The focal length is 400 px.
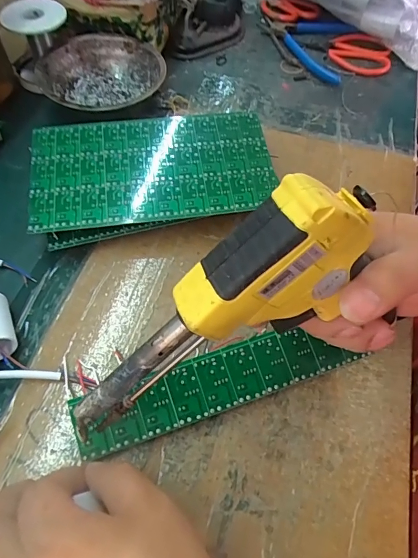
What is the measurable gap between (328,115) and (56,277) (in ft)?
1.086

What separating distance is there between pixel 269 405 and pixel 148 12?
0.416 metres

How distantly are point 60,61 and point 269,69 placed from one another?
0.237m

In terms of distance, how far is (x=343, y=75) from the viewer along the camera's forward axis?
1.554 feet

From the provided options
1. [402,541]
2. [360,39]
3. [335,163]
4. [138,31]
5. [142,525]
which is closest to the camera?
[142,525]

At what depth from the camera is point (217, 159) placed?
0.352 metres

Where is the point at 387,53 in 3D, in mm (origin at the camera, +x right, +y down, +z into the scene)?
(217, -273, 491)

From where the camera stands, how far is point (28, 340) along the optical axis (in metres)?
0.297

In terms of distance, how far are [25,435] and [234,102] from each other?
1.241 feet

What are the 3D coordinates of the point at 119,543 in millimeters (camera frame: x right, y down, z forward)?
(-38, 113, 172)

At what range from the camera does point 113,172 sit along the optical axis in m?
0.341

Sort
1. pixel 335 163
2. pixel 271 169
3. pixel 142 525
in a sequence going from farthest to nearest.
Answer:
pixel 335 163 > pixel 271 169 > pixel 142 525

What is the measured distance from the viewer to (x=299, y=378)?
0.905ft

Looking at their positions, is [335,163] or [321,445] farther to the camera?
[335,163]

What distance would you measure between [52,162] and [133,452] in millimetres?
242

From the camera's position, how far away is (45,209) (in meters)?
0.322

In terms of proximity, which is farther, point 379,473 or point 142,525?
point 379,473

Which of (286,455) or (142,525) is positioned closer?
(142,525)

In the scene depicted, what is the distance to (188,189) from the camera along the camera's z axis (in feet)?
1.106

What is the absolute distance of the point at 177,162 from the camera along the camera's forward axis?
13.73 inches

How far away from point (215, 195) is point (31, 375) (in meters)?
0.193

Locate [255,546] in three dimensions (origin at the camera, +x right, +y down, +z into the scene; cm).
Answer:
(2.7, 15.4, 23.4)

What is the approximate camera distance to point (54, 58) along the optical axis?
42.0 cm
